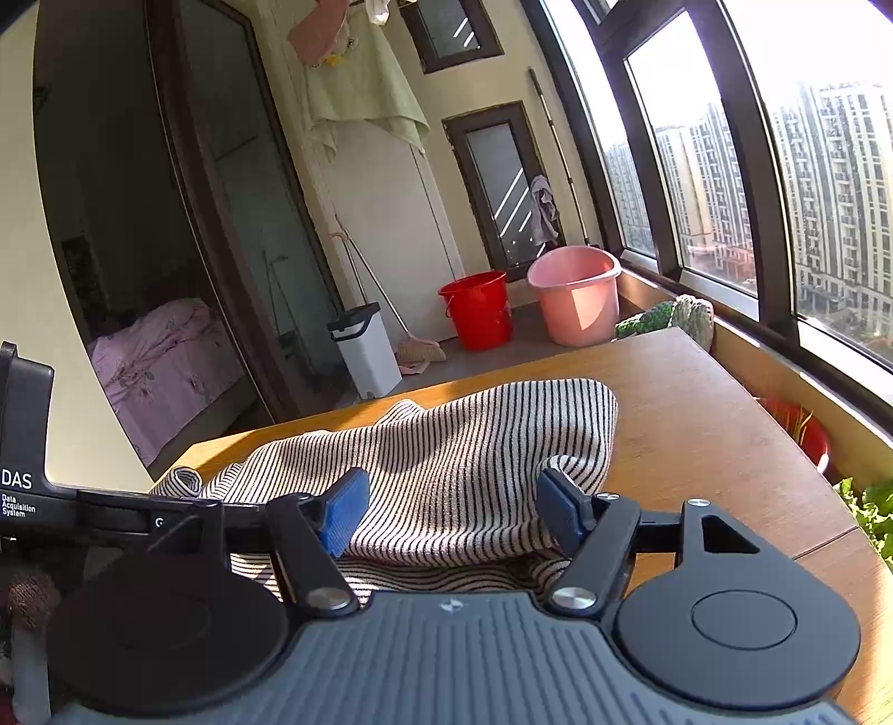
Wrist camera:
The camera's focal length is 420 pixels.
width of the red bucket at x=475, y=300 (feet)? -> The true width of the red bucket at x=475, y=300 is 0.9 ft.
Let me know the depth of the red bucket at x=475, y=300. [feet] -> The red bucket at x=475, y=300 sits 6.3 ft from the camera.
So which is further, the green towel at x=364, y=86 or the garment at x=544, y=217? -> Of the green towel at x=364, y=86 and the garment at x=544, y=217, the one sitting further away is the garment.
